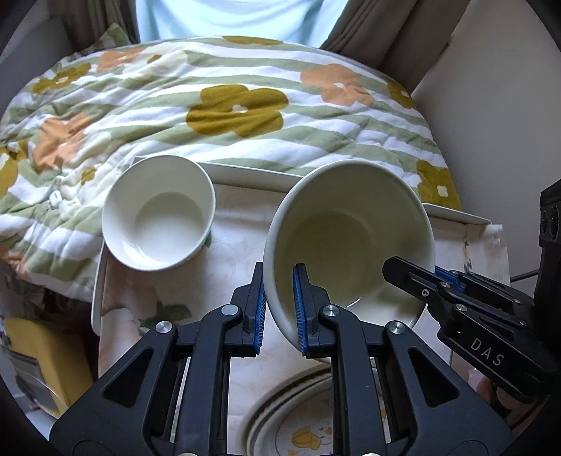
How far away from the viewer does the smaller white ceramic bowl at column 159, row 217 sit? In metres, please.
about 0.204 metres
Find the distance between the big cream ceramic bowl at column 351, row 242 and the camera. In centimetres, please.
about 14.7 centimetres
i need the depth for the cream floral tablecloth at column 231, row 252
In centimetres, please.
about 21.0 centimetres
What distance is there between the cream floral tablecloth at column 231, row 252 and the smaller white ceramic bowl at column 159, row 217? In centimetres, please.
about 8.8 centimetres
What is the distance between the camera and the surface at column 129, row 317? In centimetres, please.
about 15.8 centimetres
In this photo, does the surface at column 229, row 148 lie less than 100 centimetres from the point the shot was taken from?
yes
